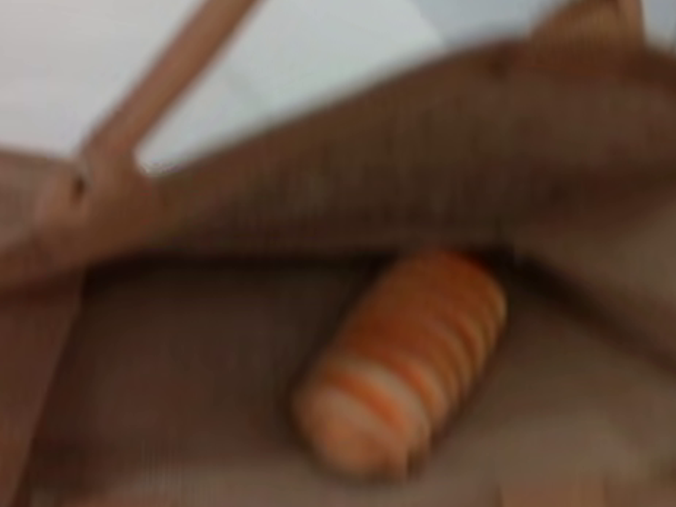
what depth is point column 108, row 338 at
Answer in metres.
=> 0.404 m.
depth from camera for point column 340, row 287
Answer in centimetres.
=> 46.8 cm.
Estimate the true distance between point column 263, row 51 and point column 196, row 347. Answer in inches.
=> 11.9 in.
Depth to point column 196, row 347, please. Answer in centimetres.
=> 41.3 cm.
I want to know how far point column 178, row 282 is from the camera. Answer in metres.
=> 0.441 m.
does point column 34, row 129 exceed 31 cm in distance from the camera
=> Yes.
